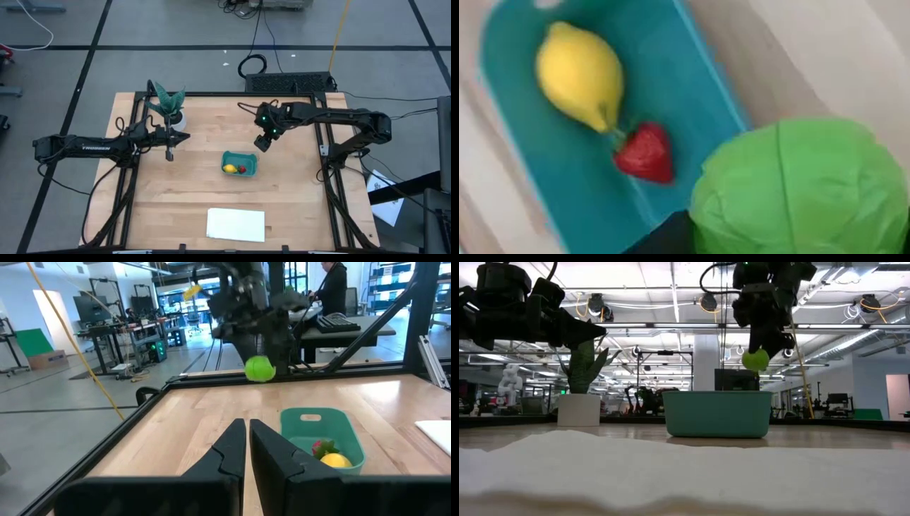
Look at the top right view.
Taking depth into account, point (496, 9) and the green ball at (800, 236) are 20.2 cm apart.
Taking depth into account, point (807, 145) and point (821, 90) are 14.0 cm apart.
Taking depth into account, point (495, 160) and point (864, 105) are 23.5 cm apart.
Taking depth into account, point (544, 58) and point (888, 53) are 16.8 cm apart.
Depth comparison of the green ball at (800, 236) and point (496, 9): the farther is point (496, 9).
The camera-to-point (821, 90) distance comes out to 22.0 cm.
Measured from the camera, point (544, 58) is 24.3 cm away.
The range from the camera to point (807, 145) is 8.9 cm.
